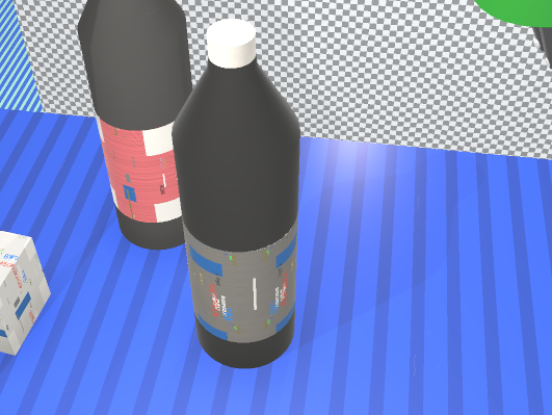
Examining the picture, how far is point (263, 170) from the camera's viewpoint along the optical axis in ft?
1.637

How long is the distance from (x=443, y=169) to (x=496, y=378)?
9.90 inches

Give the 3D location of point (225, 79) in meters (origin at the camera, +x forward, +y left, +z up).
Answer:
(0.476, 0.032, 0.079)

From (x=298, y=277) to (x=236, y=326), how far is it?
0.129 metres

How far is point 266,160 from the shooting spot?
49.8cm

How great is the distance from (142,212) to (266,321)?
17.3 centimetres

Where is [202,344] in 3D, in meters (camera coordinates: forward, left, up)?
(0.676, 0.064, -0.120)

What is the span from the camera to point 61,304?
71.1cm

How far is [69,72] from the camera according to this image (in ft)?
3.910

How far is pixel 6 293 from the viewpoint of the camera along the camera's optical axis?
635 mm

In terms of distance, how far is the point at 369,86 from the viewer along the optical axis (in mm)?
1131

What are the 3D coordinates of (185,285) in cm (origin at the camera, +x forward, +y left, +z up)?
(72.6, 8.5, -7.3)

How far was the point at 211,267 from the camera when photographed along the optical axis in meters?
0.573

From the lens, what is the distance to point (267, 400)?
0.645 meters

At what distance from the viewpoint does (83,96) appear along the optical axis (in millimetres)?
1224

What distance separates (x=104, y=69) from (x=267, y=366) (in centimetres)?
28.4
